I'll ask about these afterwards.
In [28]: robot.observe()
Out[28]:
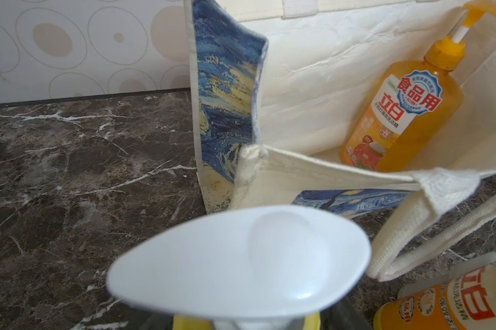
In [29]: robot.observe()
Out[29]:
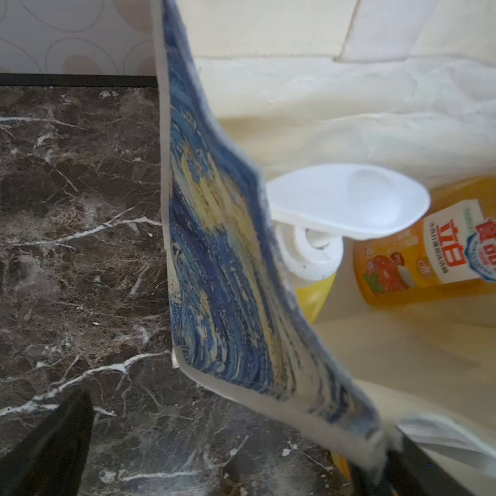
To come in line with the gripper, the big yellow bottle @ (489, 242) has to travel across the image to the left.
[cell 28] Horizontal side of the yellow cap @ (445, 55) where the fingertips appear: left
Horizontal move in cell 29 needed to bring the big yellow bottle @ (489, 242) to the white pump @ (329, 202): left.
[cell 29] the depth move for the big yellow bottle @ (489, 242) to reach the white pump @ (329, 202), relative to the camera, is closer
